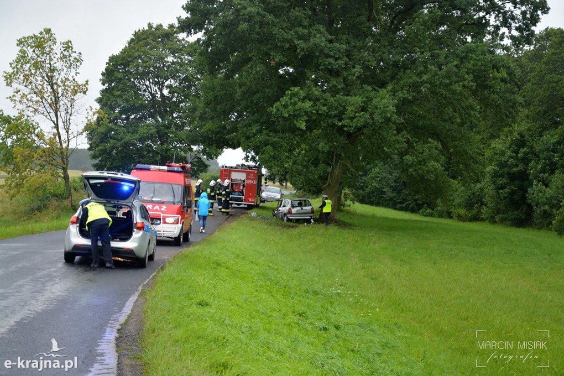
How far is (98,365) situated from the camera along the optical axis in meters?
5.99

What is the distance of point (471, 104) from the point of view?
29.3 m

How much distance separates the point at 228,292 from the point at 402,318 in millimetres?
4407

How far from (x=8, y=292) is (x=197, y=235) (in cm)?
1333

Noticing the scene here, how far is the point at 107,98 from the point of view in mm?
50785

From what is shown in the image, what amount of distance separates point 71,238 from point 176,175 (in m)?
6.95

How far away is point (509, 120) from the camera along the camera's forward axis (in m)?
30.2

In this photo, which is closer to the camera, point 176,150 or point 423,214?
point 176,150

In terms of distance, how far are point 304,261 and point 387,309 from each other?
5634 millimetres

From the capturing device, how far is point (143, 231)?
42.9 feet

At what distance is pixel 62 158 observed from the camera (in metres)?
37.4

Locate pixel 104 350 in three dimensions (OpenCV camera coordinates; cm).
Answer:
(-201, 184, 655)

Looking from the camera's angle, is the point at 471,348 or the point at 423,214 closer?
the point at 471,348

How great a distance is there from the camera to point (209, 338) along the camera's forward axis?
7.21 metres

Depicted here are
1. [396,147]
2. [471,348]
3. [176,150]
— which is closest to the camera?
[471,348]

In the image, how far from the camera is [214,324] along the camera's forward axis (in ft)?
26.2

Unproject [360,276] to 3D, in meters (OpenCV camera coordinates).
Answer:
(2.39, 2.68, 17.56)

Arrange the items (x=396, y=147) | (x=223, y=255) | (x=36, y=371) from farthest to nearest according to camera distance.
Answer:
(x=396, y=147) → (x=223, y=255) → (x=36, y=371)

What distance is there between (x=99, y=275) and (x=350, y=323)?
5.13 metres

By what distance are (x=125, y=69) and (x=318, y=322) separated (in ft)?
153

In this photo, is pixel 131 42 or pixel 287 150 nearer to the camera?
pixel 287 150

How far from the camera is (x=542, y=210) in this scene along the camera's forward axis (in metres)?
40.7

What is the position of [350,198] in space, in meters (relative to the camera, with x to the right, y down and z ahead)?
(5.41, 0.81, 45.78)
